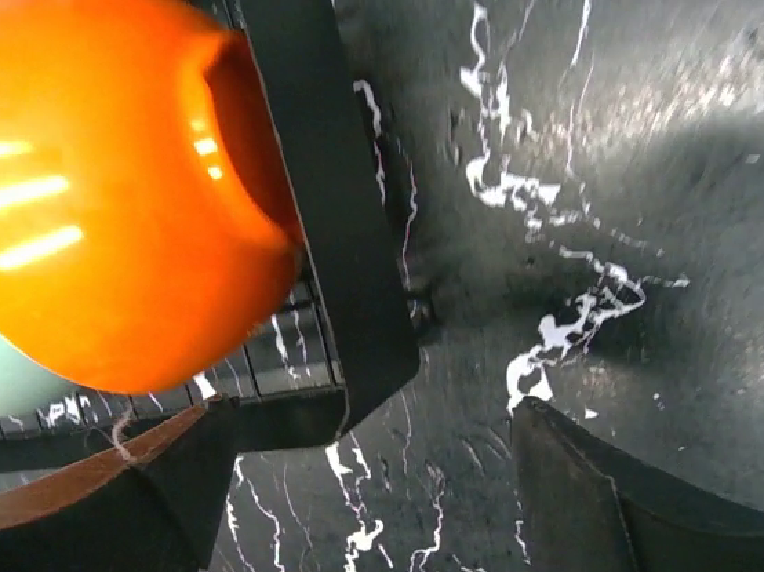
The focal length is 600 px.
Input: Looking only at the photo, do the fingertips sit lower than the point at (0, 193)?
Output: Yes.
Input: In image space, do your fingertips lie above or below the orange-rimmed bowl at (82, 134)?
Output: The fingertips appear below the orange-rimmed bowl at (82, 134) in the image.
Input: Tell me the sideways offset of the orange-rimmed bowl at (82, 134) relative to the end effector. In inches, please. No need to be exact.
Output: Probably 2 in left.
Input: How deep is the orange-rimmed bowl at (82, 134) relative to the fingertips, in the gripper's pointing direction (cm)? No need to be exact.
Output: That'd be 3 cm.
